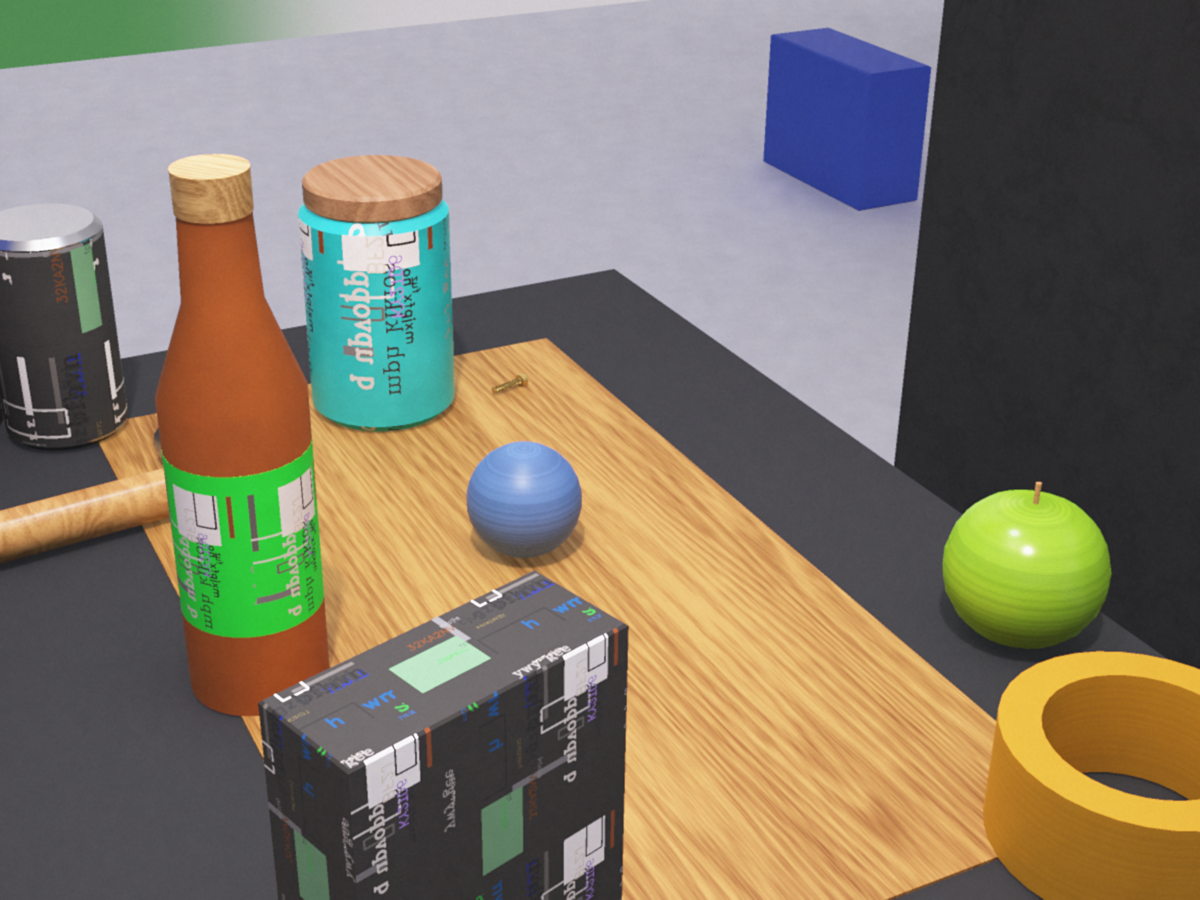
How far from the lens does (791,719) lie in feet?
2.298

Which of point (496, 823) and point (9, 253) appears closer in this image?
point (496, 823)

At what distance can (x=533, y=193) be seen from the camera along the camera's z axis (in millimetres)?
3999

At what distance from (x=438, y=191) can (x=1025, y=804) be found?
0.465 meters

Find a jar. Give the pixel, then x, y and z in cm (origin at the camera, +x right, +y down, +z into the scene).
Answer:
(377, 291), at (-11.9, -8.5, 88.6)

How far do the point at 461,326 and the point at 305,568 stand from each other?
1.341 ft

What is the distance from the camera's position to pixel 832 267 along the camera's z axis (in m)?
3.589

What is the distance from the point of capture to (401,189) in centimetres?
87.8

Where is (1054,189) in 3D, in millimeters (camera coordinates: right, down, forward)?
(317, -181, 1150)

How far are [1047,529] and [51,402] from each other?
0.522 meters

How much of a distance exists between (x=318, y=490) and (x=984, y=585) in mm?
352

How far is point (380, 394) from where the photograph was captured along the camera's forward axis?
91.5cm

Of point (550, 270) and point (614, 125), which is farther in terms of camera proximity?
point (614, 125)

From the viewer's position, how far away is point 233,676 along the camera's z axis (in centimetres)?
68.9

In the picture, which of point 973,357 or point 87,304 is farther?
point 973,357

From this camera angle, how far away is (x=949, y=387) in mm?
1302

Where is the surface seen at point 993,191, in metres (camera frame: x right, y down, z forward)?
(0.288, -0.189, 1.207)

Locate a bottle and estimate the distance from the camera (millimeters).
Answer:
(237, 456), 641 millimeters

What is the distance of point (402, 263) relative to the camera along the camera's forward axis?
88.3 centimetres
